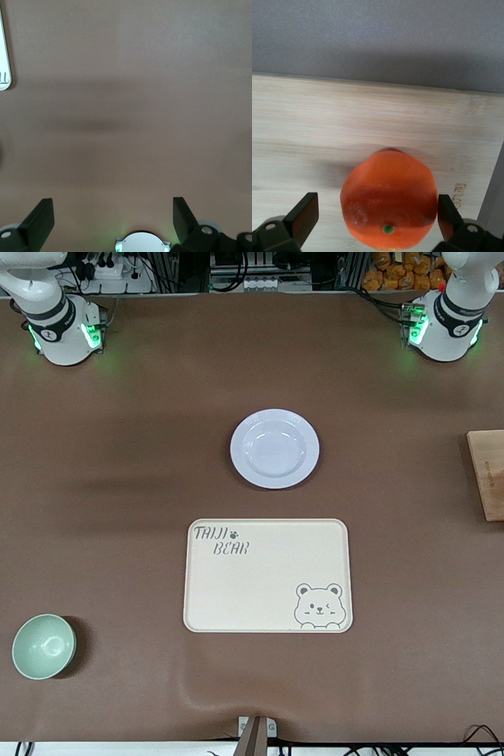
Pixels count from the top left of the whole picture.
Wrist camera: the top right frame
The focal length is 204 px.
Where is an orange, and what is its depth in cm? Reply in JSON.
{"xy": [388, 206], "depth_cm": 13.2}
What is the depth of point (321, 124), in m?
0.168
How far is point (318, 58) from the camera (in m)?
0.161
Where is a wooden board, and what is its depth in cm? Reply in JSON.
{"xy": [326, 131], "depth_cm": 17.0}
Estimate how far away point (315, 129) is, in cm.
16.9
